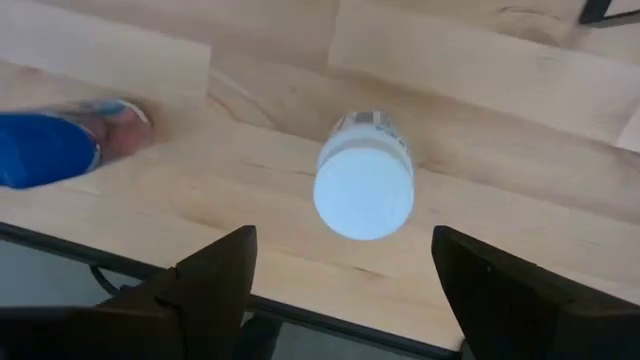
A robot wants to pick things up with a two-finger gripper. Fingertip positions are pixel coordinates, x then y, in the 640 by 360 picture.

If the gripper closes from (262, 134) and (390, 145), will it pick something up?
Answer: No

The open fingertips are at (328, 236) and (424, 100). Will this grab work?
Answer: Yes

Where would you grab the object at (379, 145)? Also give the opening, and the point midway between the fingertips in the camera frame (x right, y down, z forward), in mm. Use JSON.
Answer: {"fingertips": [[301, 170], [429, 173]], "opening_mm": 65, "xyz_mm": [24, -5, 166]}

